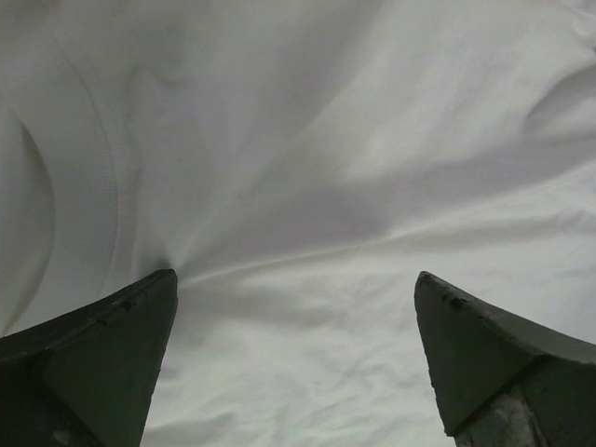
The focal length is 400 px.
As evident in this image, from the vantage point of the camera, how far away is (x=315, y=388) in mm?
204

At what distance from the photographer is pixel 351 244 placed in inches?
6.98

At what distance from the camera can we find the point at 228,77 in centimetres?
13.1

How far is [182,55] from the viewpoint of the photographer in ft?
0.404

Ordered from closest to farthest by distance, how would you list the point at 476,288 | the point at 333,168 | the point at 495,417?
the point at 495,417 < the point at 333,168 < the point at 476,288

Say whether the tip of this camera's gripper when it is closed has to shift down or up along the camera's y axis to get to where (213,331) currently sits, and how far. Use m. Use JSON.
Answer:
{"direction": "down", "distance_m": 0.024}

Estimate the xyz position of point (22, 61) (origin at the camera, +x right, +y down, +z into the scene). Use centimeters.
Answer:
(-7.5, -4.4, 10.8)

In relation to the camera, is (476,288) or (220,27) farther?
(476,288)

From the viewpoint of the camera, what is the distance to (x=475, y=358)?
9.6cm

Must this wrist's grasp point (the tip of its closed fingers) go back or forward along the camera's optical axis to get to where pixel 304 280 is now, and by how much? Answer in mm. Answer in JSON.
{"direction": "forward", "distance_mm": 25}

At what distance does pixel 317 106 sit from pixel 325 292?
8.2 cm

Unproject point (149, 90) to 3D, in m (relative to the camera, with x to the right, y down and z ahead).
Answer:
(-0.046, -0.041, 0.123)

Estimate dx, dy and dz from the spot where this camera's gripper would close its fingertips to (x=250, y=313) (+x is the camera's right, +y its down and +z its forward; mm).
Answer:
(-18, 18, 20)

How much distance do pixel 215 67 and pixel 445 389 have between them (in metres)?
0.121

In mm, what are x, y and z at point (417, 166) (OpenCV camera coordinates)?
(53, -25, 176)

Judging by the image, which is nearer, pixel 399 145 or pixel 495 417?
pixel 495 417

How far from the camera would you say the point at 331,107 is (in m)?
0.149

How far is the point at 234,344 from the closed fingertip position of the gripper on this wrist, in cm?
4.7

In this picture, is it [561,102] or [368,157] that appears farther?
[561,102]

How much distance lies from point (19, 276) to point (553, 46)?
0.235 m

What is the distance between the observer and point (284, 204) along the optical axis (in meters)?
0.157

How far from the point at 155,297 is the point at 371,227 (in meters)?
0.096

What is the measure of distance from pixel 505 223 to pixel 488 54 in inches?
3.57

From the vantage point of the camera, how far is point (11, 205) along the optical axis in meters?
0.120

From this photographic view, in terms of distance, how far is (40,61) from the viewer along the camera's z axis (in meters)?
0.110

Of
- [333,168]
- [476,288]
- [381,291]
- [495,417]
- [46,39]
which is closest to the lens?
[495,417]

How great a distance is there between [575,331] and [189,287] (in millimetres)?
292
